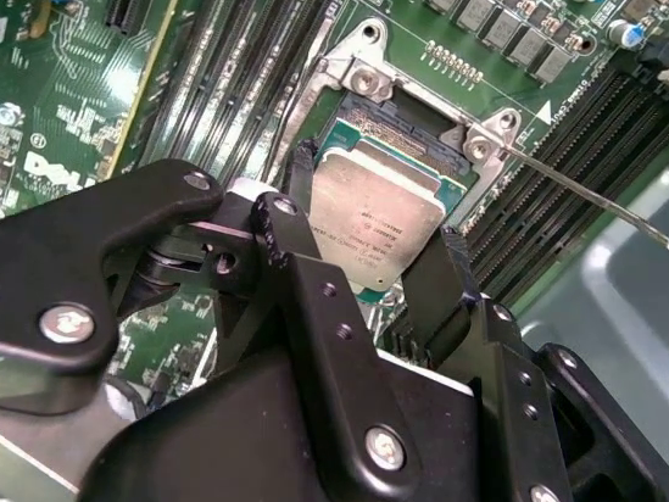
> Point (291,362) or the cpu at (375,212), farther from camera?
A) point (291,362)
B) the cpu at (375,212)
B
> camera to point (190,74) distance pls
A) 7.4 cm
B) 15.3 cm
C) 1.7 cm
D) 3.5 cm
B
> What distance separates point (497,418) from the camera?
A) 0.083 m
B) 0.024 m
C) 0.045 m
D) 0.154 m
A
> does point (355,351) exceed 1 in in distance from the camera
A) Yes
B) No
A
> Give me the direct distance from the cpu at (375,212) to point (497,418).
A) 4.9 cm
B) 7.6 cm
B
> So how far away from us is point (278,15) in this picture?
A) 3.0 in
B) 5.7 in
B
